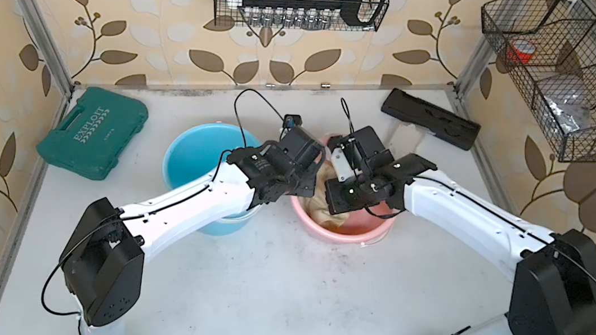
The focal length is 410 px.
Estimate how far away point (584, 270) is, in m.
0.433
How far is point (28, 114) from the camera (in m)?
1.075
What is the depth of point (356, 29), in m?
0.908
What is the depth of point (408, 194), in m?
0.596
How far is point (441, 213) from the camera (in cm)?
55.8
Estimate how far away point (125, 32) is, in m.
1.114
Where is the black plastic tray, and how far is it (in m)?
(461, 132), 1.093 m
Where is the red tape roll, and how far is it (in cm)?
(521, 53), 82.3 cm
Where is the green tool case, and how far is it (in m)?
(92, 137), 1.044 m
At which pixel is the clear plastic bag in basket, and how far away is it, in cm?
(571, 111), 73.6 cm
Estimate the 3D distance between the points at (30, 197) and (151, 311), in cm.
46.3
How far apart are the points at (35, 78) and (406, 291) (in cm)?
105.2
